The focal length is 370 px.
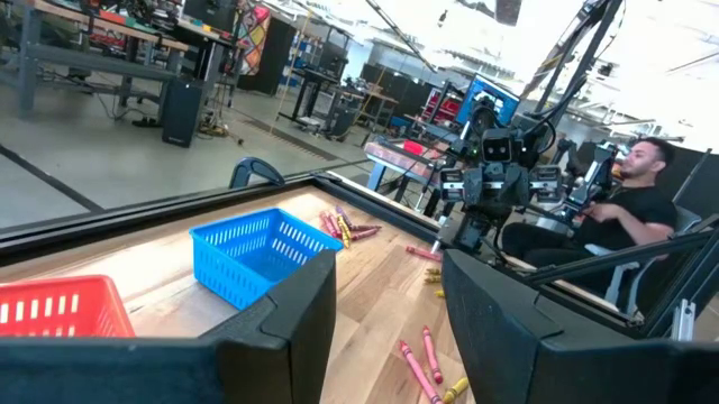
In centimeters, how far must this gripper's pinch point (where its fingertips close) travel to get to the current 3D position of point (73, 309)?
26.0

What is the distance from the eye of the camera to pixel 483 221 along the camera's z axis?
2.379ft

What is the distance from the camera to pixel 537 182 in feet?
1.812

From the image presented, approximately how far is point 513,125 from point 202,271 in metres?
0.512

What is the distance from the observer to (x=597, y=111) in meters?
4.112

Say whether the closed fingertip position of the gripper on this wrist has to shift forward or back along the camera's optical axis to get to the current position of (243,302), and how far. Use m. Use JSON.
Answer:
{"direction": "forward", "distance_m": 0.252}

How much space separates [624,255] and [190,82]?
354.4cm

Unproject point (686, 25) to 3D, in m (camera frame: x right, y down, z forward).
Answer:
(3.237, -1.793, 3.594)

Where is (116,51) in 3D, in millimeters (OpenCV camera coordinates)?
(-2283, -1435, 3350)

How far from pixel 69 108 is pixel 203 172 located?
1.447 m

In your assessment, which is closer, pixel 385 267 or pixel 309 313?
pixel 309 313

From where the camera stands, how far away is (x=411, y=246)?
0.710m

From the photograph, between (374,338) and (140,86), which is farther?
(140,86)

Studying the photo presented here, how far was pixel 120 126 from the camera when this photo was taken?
3.283 metres

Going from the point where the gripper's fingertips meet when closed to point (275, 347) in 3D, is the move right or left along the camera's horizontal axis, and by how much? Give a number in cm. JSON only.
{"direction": "left", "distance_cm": 2.3}

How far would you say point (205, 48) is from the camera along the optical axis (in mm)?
4006

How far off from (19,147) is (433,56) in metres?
4.116

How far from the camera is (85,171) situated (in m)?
2.294

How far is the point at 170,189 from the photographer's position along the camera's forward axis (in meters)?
2.503

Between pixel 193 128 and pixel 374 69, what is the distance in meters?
2.551

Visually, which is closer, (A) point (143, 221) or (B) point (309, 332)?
(B) point (309, 332)

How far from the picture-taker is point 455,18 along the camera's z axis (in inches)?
171.47

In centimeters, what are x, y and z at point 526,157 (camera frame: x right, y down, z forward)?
(27.4, -7.9, 60.3)

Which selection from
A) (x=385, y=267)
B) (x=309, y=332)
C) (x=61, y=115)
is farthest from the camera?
(x=61, y=115)

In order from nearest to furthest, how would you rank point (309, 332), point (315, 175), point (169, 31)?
point (309, 332), point (315, 175), point (169, 31)

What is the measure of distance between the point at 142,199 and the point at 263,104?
3.464 meters

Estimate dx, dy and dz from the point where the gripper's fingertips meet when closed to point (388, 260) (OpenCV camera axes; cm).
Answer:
(3.4, 7.4, 49.7)
